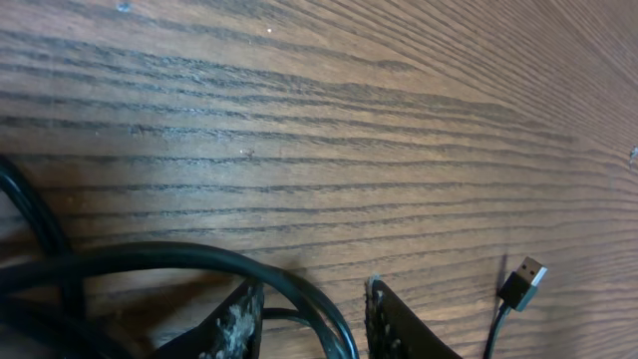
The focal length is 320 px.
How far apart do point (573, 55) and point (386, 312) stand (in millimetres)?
297

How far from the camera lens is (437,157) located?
16.7 centimetres

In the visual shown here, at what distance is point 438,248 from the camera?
167 millimetres

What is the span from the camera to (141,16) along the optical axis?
9.5 cm

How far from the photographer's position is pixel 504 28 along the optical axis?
8.01 inches

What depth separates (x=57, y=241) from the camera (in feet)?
0.273

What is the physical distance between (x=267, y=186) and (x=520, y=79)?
0.193 m

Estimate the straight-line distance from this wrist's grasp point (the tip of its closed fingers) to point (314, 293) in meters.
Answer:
0.032

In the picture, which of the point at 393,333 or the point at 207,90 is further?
the point at 207,90

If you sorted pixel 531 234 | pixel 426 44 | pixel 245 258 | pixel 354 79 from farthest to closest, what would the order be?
pixel 531 234, pixel 426 44, pixel 354 79, pixel 245 258

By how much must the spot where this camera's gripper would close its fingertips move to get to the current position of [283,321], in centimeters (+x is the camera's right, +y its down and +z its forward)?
(-1.2, 1.9, 2.4)

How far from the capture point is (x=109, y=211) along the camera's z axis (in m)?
0.091

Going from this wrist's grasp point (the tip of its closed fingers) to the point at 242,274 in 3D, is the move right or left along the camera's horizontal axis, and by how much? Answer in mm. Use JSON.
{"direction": "left", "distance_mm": 25}

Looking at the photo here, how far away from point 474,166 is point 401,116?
62mm

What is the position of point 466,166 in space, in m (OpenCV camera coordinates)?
(0.082, -0.008, 0.180)

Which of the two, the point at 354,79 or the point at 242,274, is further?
the point at 354,79

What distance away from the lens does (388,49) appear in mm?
149

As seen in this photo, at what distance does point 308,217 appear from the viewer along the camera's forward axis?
12.6cm

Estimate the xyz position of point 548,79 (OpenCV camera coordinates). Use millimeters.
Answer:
(168, -74, 235)

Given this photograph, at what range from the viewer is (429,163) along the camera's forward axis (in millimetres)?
164

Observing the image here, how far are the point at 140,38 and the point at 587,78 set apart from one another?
33.6 centimetres

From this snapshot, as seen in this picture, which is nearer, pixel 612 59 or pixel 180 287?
pixel 180 287

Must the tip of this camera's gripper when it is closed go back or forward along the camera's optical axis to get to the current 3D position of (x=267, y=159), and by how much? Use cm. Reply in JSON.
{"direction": "forward", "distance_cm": 2.2}

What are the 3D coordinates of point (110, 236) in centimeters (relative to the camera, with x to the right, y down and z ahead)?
(-5.9, 1.6, 9.1)

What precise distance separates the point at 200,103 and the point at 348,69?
6.4cm

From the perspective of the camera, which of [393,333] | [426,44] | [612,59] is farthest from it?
[612,59]

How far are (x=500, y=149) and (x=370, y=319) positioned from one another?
0.157 m
